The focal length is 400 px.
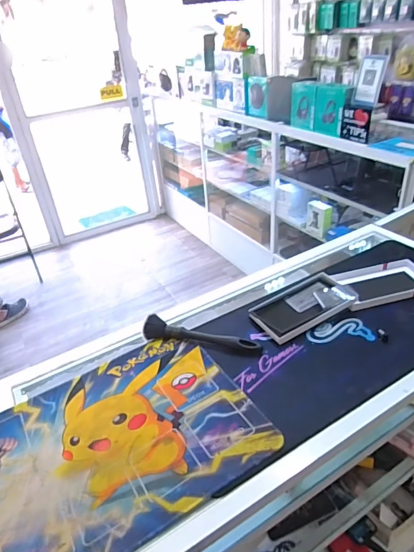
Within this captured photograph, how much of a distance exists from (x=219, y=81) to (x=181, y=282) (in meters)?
1.23

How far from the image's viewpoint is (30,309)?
254.6cm

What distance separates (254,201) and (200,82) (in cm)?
78.2

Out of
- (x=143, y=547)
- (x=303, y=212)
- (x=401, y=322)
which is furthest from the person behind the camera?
(x=303, y=212)

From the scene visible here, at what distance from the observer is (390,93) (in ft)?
8.01

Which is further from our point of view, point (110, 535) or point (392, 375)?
point (392, 375)

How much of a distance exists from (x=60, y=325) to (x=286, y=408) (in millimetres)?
2128

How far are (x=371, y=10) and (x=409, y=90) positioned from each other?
48.6 centimetres

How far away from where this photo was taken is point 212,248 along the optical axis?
298.0 centimetres

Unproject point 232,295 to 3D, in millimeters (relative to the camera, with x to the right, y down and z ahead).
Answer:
(56, 42, 867)

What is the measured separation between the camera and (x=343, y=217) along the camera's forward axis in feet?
6.58

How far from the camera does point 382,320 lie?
28.11 inches

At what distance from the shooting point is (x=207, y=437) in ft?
1.81

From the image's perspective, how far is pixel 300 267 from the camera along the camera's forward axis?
0.93 m

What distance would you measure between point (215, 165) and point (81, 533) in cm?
238.8

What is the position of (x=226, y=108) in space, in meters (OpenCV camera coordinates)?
(0.108, -0.942, 2.265)

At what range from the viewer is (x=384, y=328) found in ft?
2.29

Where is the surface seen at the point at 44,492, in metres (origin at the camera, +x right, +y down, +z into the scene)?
(-0.204, 0.273, 0.506)

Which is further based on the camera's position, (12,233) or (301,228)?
(12,233)

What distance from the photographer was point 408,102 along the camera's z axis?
92.01 inches

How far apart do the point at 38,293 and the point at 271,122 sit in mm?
1841

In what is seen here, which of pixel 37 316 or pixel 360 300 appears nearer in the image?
pixel 360 300

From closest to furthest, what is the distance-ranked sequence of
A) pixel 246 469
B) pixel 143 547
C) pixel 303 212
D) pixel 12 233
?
pixel 143 547 → pixel 246 469 → pixel 303 212 → pixel 12 233
